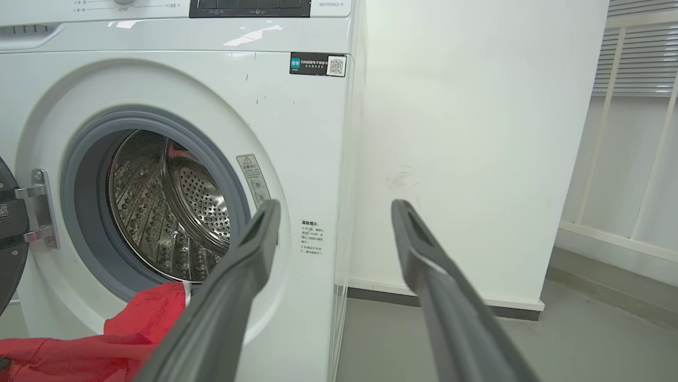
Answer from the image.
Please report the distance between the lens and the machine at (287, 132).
From the lens, the machine at (287, 132) is about 0.358 m away.

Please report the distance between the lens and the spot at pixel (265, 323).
From the lens, the spot at pixel (265, 323) is about 0.433 m away.

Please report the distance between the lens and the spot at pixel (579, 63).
From the lens, the spot at pixel (579, 63) is about 0.834 m away.

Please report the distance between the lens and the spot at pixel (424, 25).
From the lens, the spot at pixel (424, 25) is about 0.881 m away.

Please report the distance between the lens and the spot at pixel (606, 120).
From the lens, the spot at pixel (606, 120) is about 1.236 m away.

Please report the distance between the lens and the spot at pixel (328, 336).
From the lens, the spot at pixel (328, 336) is about 0.425 m away.

